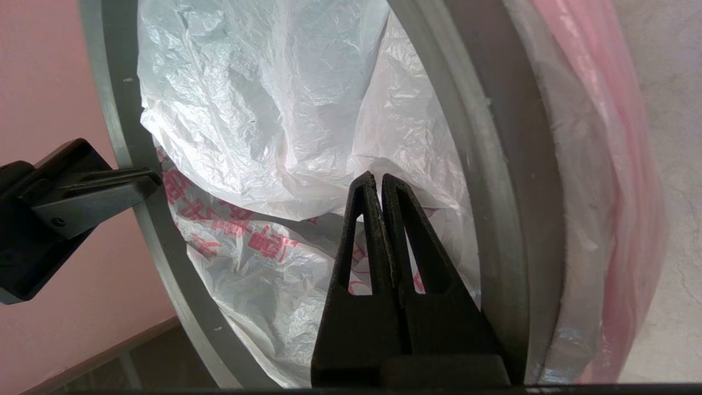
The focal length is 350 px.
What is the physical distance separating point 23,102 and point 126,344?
0.48 m

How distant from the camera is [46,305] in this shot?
1.993 ft

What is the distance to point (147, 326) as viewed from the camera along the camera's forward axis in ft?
2.44

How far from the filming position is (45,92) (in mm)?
569

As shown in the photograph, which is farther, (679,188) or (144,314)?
(144,314)

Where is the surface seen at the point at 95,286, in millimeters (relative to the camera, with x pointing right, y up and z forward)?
(-475, -166, 660)

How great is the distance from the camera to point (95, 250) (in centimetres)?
65.1

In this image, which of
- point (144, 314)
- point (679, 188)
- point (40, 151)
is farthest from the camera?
point (144, 314)

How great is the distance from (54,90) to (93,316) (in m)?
0.41

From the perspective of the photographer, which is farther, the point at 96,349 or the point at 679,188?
the point at 96,349

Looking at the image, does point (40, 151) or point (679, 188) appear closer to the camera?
point (679, 188)

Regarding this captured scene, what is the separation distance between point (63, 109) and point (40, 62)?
2.87 inches

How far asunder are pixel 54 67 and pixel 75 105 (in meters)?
0.06

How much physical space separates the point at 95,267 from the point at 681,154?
0.83 meters

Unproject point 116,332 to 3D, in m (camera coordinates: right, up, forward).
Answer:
(-0.465, -0.269, 0.702)

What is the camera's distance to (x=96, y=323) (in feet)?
2.20

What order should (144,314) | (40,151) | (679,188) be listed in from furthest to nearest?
(144,314) → (40,151) → (679,188)

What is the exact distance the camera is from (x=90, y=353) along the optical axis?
67.4 cm

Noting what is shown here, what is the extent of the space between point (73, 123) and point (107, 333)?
0.40 m

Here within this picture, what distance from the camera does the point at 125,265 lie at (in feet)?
2.27

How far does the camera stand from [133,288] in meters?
0.71

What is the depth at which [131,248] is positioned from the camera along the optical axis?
696mm

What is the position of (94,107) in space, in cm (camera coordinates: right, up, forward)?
(-44.5, 15.5, 61.7)
